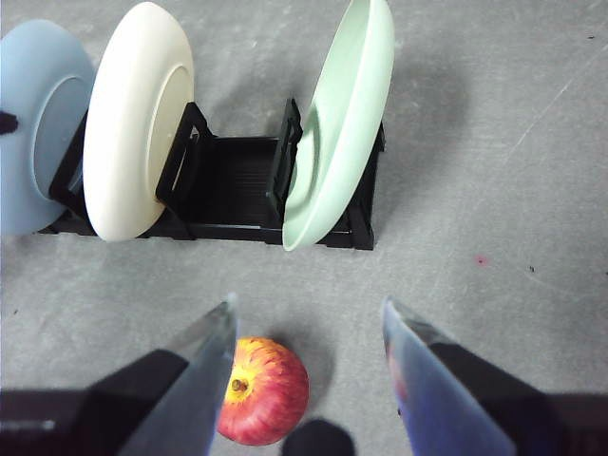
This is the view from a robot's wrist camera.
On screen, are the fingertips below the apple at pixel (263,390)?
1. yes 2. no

2

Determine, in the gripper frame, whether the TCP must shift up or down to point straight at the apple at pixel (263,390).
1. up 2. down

2

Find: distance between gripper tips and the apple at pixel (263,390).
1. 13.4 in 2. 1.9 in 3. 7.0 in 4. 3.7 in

3

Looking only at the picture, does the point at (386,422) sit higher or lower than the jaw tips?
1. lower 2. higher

1

